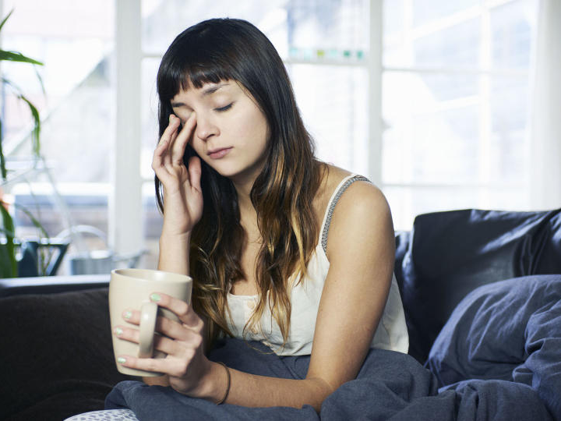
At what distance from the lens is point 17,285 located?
1.67 metres

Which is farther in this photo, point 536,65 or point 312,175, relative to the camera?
point 536,65

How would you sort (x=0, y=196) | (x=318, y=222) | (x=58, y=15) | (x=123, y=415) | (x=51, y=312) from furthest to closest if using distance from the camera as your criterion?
(x=58, y=15)
(x=0, y=196)
(x=51, y=312)
(x=318, y=222)
(x=123, y=415)

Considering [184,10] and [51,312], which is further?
[184,10]

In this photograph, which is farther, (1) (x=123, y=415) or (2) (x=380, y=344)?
(2) (x=380, y=344)

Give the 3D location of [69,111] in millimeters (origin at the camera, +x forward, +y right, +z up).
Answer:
(4942, -1624, 765)

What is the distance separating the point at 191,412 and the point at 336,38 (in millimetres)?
3012

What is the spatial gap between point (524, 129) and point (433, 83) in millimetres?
643

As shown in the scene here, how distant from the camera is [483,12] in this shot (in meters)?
3.81

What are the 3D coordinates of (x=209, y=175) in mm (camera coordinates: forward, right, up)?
(1378, -151, 76)

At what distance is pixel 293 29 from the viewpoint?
352cm

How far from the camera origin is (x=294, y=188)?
1256mm

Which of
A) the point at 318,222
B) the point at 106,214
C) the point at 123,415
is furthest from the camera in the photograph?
the point at 106,214

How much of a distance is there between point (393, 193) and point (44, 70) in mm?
2532

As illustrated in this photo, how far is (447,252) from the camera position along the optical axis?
1.74m

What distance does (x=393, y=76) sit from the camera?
12.1 feet

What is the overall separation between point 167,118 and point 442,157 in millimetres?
2775

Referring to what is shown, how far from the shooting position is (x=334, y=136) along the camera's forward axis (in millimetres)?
3634

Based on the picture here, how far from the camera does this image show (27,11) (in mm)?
4714

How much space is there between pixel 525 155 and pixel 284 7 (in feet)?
5.52

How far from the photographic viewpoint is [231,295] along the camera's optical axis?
4.19 ft

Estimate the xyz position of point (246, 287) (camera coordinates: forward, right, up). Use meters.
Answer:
(1.30, -0.07, -0.15)

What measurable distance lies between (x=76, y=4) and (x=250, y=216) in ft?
13.4
